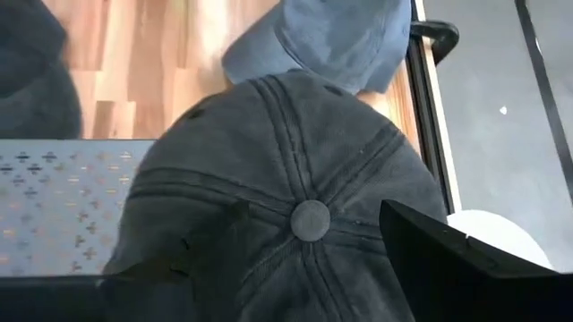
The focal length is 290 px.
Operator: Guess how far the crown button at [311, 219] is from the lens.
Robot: about 0.10 metres
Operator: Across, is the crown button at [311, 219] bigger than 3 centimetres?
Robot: no
